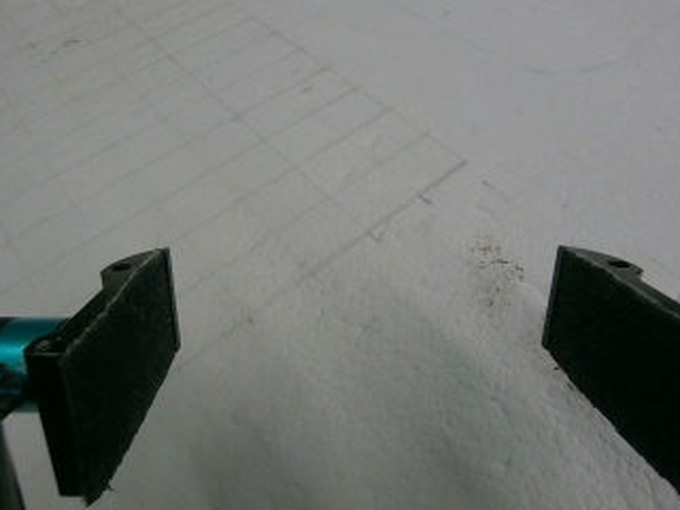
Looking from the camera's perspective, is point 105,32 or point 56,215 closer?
point 56,215

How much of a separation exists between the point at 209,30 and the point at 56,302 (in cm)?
15.4

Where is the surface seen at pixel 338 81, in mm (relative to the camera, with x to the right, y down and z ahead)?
(-1, -75, 199)

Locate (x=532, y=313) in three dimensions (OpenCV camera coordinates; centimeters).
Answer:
(5.5, 1.7, 13.7)

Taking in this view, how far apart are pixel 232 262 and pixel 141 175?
57 mm

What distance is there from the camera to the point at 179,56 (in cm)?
21.3

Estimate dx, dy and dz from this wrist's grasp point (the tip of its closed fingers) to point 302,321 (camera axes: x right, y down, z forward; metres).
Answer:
(-0.013, 0.011, 0.024)

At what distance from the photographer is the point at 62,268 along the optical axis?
0.147 metres

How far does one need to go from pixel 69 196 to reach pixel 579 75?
21.0 centimetres

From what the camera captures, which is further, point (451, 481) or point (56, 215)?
point (56, 215)

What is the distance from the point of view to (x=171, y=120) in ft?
0.618

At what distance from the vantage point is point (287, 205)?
16.2 centimetres

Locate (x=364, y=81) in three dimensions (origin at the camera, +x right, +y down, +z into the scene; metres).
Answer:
(0.010, -0.074, 0.199)

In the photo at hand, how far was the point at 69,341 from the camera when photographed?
0.061 metres

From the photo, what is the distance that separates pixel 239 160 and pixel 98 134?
0.208 feet

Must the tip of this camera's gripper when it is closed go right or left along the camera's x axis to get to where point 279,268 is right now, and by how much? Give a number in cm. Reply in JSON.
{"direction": "left", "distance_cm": 2.1}

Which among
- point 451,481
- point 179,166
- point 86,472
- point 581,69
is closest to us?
point 86,472

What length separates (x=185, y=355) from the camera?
0.427 feet

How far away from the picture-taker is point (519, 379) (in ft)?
0.414

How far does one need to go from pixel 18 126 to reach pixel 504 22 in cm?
22.4

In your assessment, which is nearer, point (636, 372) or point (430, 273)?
point (636, 372)

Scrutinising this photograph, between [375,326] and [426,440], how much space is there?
0.034 metres

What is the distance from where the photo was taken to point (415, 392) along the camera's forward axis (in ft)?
0.408

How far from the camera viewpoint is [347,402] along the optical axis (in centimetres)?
12.3

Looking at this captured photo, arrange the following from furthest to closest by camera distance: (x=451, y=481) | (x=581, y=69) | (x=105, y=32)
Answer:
(x=105, y=32) → (x=581, y=69) → (x=451, y=481)

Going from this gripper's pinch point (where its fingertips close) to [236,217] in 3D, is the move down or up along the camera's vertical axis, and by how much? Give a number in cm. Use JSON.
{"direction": "up", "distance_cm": 2.1}

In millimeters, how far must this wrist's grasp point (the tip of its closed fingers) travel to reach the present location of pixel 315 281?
33
